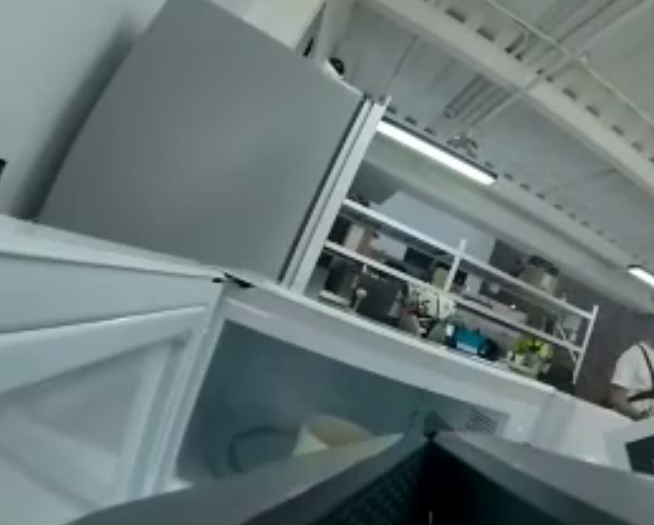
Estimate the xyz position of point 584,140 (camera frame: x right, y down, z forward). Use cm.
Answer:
(162.9, -82.4, 202.0)

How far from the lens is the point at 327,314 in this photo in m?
0.298

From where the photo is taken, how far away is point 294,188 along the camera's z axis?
2.635 ft

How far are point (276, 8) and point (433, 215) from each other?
250.2 centimetres

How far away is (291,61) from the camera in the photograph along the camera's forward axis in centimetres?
77.9

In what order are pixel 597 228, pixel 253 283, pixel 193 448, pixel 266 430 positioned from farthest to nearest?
pixel 597 228, pixel 266 430, pixel 193 448, pixel 253 283

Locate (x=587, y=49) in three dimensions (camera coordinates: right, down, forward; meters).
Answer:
(1.223, -1.095, 1.437)

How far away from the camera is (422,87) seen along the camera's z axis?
8.966 ft

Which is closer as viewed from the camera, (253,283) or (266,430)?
(253,283)

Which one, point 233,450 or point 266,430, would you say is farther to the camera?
point 266,430

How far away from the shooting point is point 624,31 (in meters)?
1.349

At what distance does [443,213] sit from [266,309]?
340.8cm

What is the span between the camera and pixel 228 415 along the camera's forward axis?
529mm

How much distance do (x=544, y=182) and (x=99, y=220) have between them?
333.5 cm

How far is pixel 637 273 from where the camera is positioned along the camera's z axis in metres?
2.814

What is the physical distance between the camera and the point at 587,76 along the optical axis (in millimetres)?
1765

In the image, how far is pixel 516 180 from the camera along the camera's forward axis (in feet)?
10.575

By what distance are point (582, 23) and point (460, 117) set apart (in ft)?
4.442

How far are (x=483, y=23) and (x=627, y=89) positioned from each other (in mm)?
969

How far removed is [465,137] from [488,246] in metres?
1.088

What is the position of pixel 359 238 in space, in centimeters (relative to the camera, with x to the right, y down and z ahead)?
(29.3, -22.0, 351.1)

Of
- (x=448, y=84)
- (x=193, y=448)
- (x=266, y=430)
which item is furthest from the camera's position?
(x=448, y=84)

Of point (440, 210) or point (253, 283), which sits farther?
point (440, 210)
